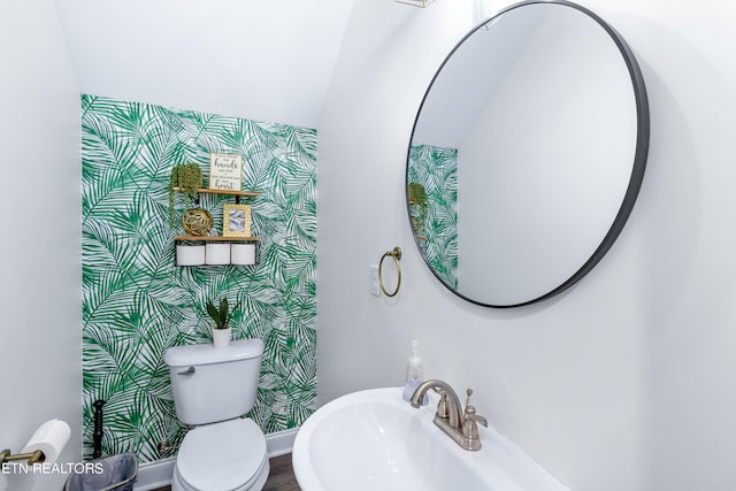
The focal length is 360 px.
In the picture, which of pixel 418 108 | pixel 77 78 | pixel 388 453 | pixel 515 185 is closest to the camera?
pixel 515 185

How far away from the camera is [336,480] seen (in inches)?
32.9

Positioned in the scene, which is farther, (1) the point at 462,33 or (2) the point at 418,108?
(2) the point at 418,108

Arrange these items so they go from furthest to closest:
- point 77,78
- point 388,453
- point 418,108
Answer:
point 77,78, point 418,108, point 388,453

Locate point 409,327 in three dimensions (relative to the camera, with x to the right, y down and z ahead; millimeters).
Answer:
(147, 286, 1257)

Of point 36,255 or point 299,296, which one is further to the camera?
point 299,296

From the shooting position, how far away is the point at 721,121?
0.50 metres

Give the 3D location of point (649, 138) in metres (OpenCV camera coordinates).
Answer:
(0.46, -0.17, 0.58)

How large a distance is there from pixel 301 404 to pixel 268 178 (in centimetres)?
138

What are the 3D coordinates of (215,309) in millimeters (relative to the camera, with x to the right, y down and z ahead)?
(-799, 338, 1885)

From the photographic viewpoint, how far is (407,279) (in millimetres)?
1269

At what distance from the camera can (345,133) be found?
1.78 m

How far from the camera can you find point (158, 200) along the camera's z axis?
1.86 metres

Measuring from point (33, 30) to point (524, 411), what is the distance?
68.3 inches

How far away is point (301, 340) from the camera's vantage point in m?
2.18

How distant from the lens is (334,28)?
5.74ft

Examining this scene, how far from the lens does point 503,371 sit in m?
0.87

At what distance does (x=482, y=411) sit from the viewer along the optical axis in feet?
3.04

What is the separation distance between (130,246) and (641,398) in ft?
6.76

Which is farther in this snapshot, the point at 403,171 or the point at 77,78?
the point at 77,78

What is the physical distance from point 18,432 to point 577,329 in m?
1.43

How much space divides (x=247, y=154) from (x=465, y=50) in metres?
1.42

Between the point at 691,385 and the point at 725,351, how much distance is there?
0.23 ft
